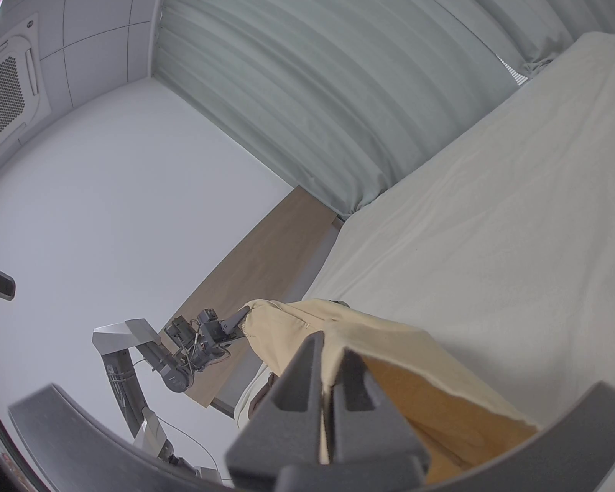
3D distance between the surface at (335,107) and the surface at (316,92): 14.8 cm
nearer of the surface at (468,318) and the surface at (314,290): the surface at (468,318)
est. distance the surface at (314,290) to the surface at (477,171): 88.8 cm
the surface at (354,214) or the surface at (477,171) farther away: the surface at (354,214)
